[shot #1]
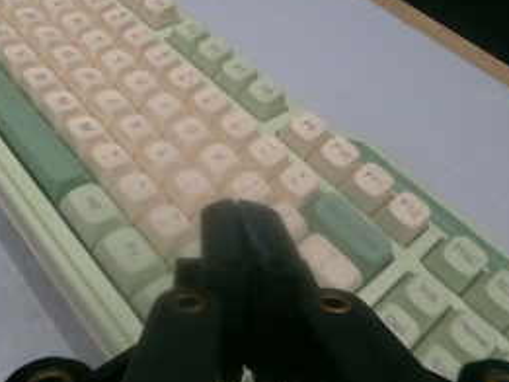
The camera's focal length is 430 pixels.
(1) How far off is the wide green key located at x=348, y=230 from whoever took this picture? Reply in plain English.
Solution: The wide green key located at x=348, y=230 sits 0.164 m from the camera.
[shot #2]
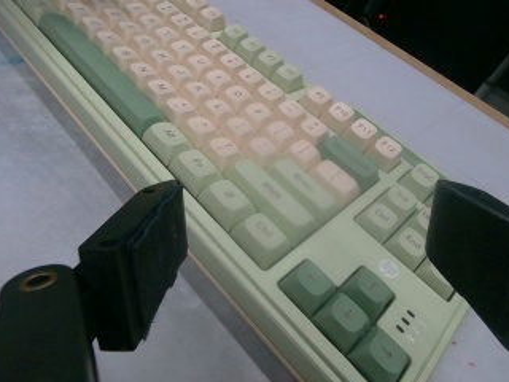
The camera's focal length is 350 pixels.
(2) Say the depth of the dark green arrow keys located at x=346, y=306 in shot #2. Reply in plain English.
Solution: Relative to the camera, the dark green arrow keys located at x=346, y=306 in shot #2 sits at a depth of 0.136 m.
